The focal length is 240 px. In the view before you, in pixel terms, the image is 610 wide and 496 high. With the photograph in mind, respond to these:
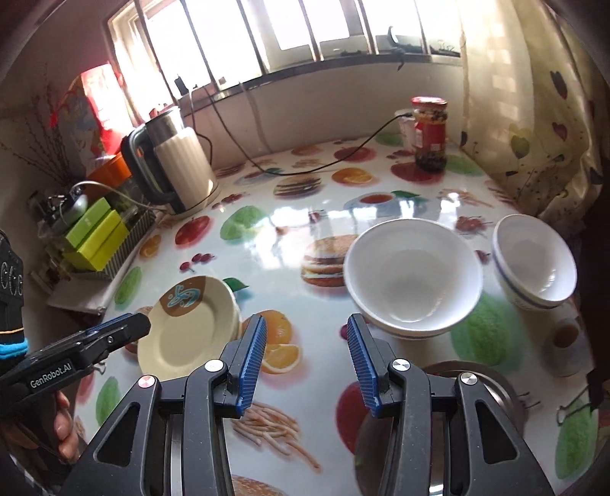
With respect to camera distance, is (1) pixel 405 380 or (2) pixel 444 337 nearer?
(1) pixel 405 380

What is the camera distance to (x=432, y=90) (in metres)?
0.415

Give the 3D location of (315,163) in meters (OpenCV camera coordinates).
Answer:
(0.025, -0.211, 0.489)

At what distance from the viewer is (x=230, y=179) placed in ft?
1.832

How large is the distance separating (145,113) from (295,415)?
86.0 centimetres

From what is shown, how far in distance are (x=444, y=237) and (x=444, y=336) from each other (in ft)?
0.302

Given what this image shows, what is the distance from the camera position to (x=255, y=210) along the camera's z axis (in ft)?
1.340

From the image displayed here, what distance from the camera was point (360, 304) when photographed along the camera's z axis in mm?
157

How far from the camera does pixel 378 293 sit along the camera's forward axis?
7.59 inches

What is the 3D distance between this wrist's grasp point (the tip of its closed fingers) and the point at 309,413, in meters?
0.106

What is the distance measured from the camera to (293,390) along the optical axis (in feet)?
0.623

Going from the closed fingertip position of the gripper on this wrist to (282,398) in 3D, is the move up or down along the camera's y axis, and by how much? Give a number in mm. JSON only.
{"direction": "down", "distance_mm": 90}

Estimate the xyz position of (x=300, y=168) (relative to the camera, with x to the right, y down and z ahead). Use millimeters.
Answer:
(-9, -199, 489)

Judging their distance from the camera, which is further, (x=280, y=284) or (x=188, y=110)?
(x=188, y=110)

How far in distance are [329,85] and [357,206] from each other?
363mm

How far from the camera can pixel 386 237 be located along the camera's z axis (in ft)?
0.652

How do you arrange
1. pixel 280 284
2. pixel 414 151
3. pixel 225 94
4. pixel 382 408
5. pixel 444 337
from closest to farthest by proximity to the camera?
pixel 382 408, pixel 444 337, pixel 280 284, pixel 414 151, pixel 225 94

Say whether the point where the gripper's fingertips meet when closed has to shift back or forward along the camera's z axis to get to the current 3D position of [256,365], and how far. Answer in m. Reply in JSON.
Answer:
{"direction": "back", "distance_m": 0.039}

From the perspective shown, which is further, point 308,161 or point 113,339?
point 308,161

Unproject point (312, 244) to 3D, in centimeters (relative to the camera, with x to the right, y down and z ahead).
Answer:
(1.0, -1.9, 31.2)

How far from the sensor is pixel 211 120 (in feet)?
1.760

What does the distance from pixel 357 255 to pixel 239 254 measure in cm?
20.2

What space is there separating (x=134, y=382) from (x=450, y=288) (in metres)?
0.385

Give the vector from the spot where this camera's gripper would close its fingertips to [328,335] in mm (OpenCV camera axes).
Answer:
(22, 38, 92)

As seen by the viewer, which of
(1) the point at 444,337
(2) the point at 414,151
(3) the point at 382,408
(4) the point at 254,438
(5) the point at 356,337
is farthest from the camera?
(2) the point at 414,151

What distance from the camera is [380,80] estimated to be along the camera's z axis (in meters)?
0.429

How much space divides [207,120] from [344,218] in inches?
20.09
